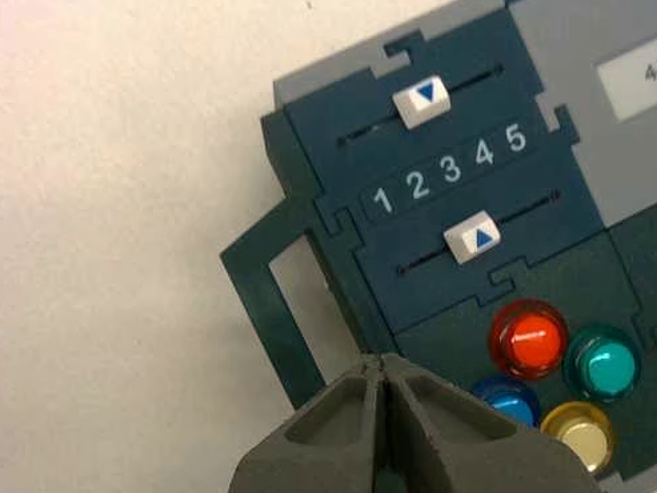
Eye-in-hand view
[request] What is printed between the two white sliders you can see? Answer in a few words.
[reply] the numbers 1 to 5
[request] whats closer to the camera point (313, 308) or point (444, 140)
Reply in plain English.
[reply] Between point (313, 308) and point (444, 140), the one closer to the camera is point (444, 140).
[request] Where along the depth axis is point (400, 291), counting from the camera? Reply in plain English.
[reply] The distance from the camera to point (400, 291) is 228 mm.
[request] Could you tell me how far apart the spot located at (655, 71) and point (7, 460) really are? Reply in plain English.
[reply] A string stretched from the spot located at (655, 71) to point (7, 460) would measure 363 mm.
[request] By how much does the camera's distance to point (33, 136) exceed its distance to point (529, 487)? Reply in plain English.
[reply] The depth of point (33, 136) minus the depth of point (529, 487) comes out to 232 mm.
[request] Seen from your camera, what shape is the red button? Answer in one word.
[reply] round
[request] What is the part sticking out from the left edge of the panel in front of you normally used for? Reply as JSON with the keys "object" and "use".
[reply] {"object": "handle", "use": "carrying or lifting the panel"}
